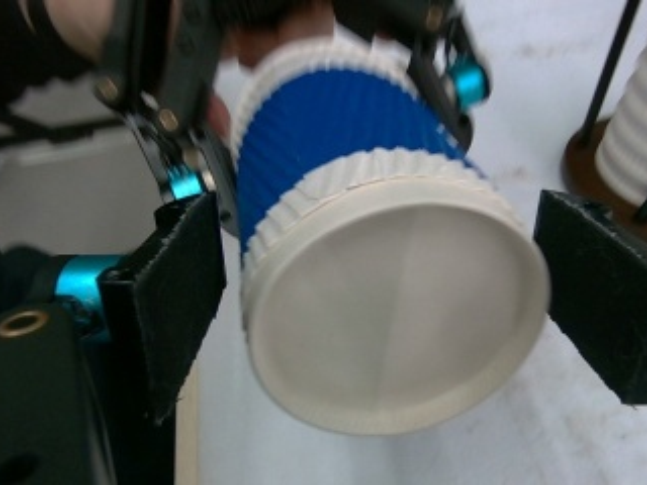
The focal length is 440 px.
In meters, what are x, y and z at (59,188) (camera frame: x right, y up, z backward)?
(-0.809, 0.164, -1.372)

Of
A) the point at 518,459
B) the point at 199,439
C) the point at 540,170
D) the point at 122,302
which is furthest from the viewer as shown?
the point at 540,170

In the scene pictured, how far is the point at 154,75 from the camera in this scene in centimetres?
14.8

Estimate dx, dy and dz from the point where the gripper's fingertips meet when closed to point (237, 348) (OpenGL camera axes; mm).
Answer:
(-58, -47, -117)

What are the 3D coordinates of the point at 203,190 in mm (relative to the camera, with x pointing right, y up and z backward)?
(-39, 17, -143)

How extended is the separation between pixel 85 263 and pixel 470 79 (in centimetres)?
12.6

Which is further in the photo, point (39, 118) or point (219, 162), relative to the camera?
point (39, 118)

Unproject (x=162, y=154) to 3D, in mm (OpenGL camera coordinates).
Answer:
(-52, 29, -144)

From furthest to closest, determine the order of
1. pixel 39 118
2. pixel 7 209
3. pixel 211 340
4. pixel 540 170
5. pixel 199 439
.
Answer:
pixel 39 118
pixel 7 209
pixel 540 170
pixel 211 340
pixel 199 439

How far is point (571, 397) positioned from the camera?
190 mm

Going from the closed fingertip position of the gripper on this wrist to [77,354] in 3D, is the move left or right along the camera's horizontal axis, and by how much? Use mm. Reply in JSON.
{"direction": "left", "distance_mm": 48}

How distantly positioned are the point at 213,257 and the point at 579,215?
8.1cm

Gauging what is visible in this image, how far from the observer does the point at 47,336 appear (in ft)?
0.215

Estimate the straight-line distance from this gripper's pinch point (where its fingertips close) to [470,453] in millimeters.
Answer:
118

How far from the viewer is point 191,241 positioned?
0.301 ft

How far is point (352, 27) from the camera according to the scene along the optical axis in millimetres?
166

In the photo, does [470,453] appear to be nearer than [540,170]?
Yes

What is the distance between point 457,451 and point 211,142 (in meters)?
0.159

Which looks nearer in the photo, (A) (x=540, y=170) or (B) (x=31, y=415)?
(B) (x=31, y=415)

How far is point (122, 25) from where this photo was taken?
13.9cm

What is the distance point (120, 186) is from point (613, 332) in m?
1.430

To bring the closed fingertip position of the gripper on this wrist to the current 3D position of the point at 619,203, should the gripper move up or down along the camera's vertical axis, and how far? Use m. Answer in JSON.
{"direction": "up", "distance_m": 0.030}

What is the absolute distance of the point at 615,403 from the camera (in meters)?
0.186

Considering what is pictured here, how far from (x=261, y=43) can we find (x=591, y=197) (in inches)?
7.80

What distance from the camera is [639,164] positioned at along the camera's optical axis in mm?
221

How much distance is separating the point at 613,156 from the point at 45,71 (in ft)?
1.108

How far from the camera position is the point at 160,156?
0.145 m
